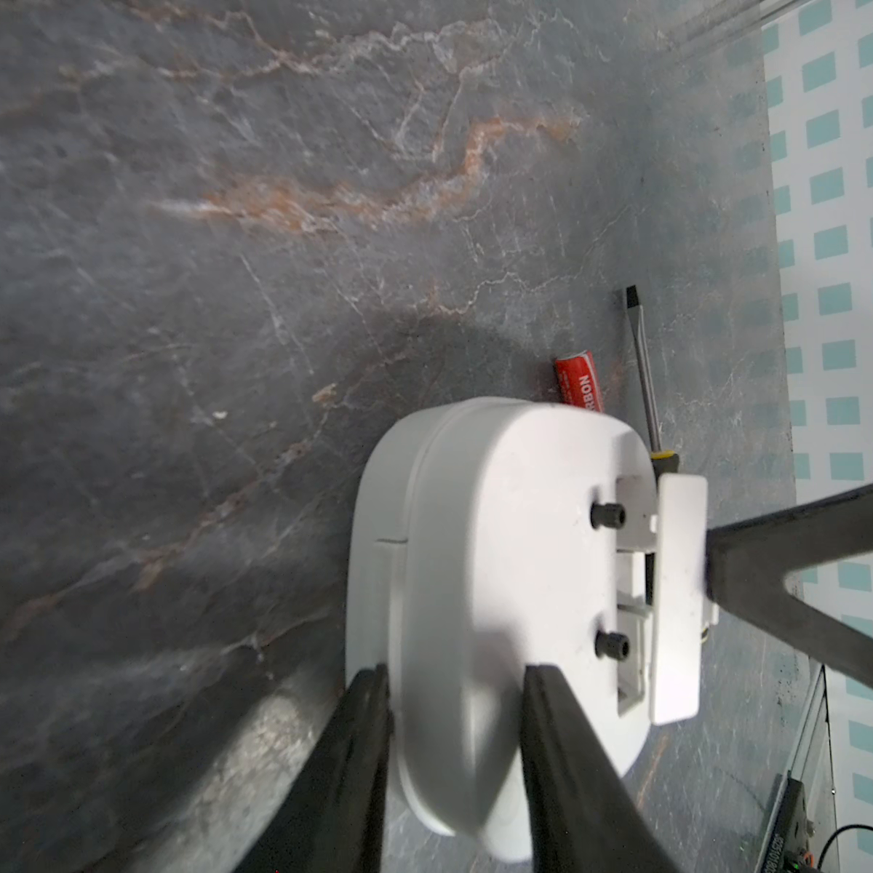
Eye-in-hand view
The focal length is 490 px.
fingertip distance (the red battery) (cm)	11.9
